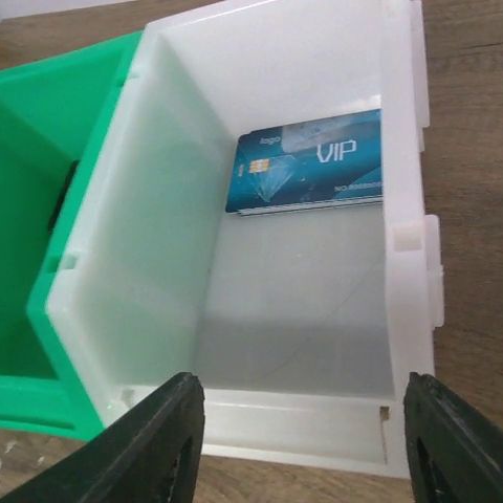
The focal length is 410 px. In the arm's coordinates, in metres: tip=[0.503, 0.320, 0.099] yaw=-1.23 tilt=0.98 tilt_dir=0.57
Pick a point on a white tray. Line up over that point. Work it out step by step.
White tray: at (410, 241)
Spot straight below the gripper: (338, 416)
Error right in the picture ≈ 0.029 m
Error up in the picture ≈ 0.037 m
Picture right, in the arm's axes = (cos(yaw), sin(yaw)) = (cos(-1.23), sin(-1.23)) = (0.334, -0.942)
Picture up, in the arm's axes = (-sin(yaw), cos(yaw)) = (0.942, 0.334)
Move = error right · picture right + error up · picture up = 0.029 · (0.334, -0.942) + 0.037 · (0.942, 0.334) = (0.045, -0.015) m
Target = tip + move = (0.503, 0.320) + (0.045, -0.015) = (0.548, 0.305) m
Length of the move = √(0.045² + (-0.015)²) = 0.047 m
Lined up already (within 0.02 m)? 0.047 ≥ 0.02, so no
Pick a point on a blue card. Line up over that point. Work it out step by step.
Blue card: at (310, 161)
Spot straight below the gripper: (338, 416)
Error right in the picture ≈ -0.018 m
Error up in the picture ≈ 0.129 m
Picture right, in the arm's axes = (cos(yaw), sin(yaw)) = (cos(-1.23), sin(-1.23)) = (0.334, -0.942)
Picture up, in the arm's axes = (-sin(yaw), cos(yaw)) = (0.942, 0.334)
Move = error right · picture right + error up · picture up = -0.018 · (0.334, -0.942) + 0.129 · (0.942, 0.334) = (0.116, 0.060) m
Target = tip + move = (0.503, 0.320) + (0.116, 0.060) = (0.619, 0.380) m
Length of the move = √(0.116² + 0.060²) = 0.131 m
Lined up already (within 0.02 m)? 0.131 ≥ 0.02, so no
